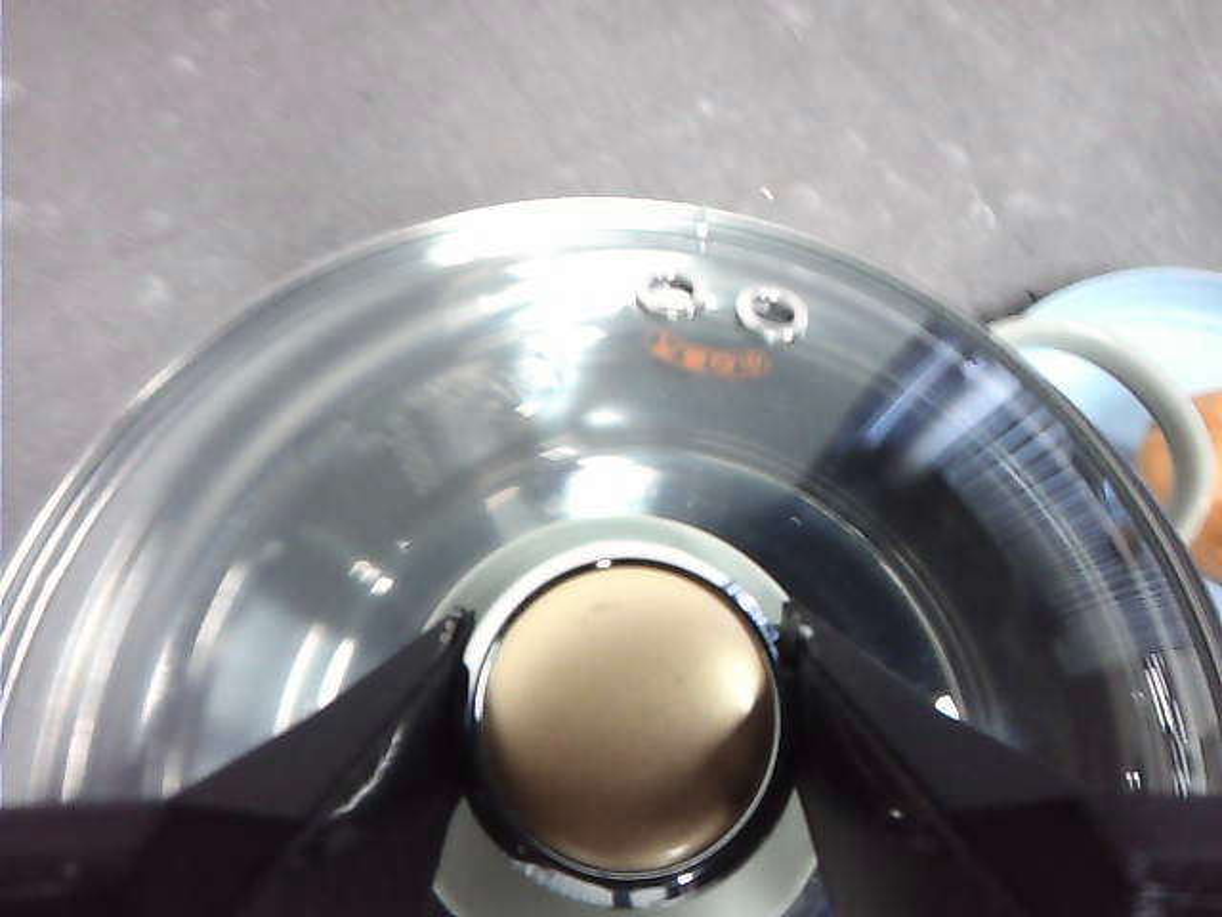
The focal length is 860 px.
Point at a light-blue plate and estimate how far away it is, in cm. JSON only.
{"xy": [1165, 310], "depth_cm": 34.9}
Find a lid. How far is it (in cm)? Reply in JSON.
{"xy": [676, 373], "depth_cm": 21.2}
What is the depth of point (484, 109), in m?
0.40
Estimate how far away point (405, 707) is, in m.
0.10
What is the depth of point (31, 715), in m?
0.16
